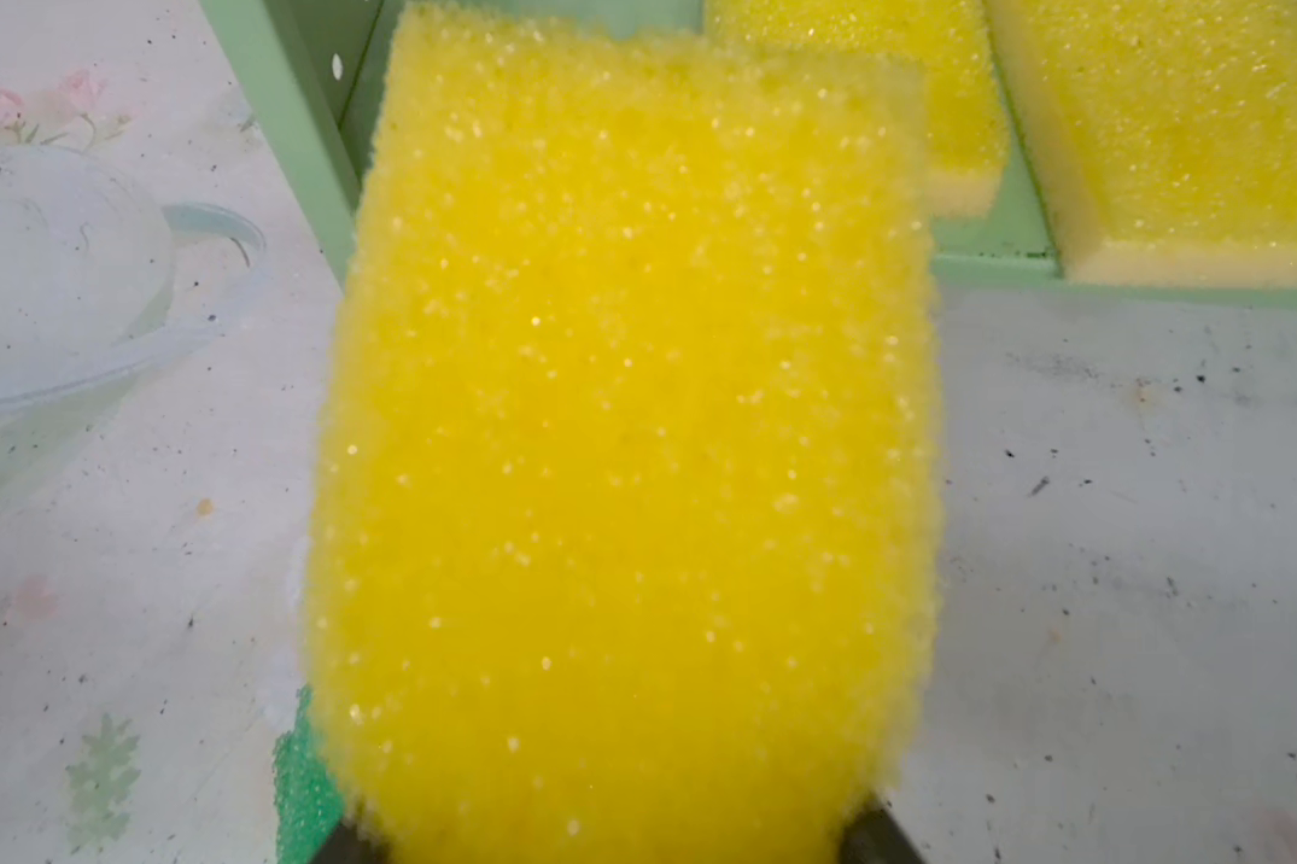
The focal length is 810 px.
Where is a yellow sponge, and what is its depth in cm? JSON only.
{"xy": [624, 449], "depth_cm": 8.8}
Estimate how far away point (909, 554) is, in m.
0.09
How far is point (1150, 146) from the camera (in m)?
0.18
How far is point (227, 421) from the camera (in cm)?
31.3
